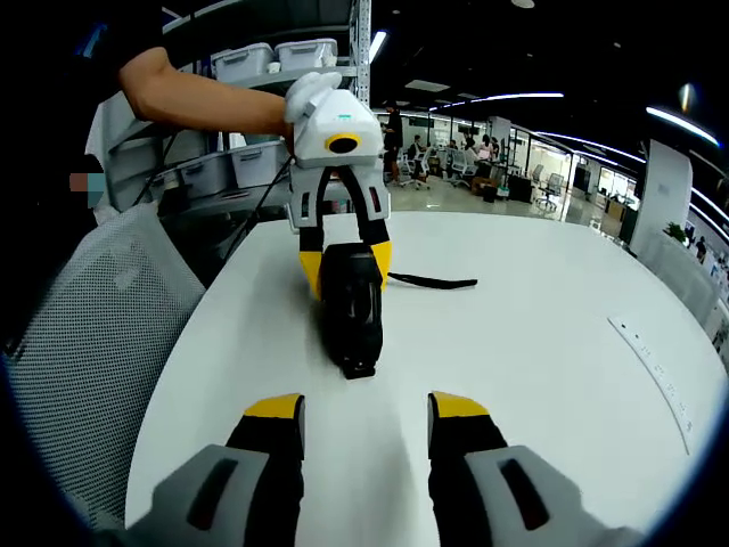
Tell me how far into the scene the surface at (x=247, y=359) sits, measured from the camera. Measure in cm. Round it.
~19 centimetres
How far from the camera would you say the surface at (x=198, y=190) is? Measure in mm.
~1048 millimetres
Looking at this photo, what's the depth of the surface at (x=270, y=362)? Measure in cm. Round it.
~19 centimetres
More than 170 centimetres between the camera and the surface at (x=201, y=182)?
nope
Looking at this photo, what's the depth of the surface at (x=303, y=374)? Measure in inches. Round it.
~7 inches
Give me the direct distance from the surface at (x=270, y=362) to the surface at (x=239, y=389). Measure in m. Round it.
~0.04 metres
